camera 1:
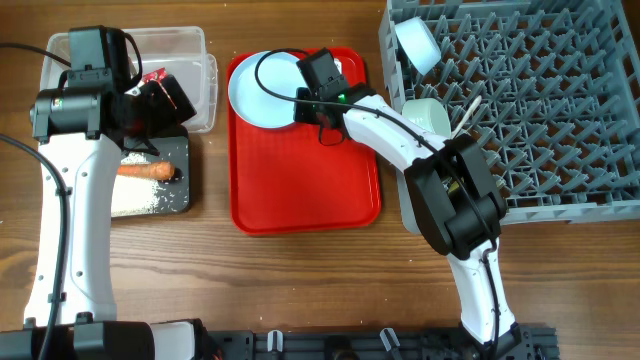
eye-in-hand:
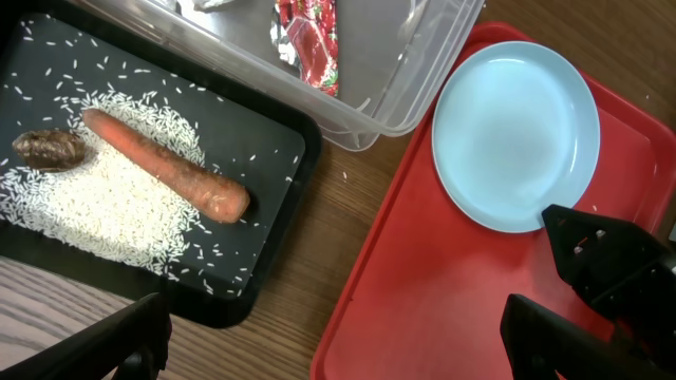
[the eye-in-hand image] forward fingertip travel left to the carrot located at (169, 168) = 6.9 inches.
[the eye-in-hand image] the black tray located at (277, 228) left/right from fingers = 2.1 inches to the left.
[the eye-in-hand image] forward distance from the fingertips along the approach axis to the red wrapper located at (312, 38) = 9.9 inches.
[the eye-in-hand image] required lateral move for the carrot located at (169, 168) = Left.
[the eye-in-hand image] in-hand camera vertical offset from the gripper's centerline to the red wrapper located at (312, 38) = 2.4 inches up.
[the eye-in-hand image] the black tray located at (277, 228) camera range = 12.1 inches.
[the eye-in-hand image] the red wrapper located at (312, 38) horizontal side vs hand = Left.
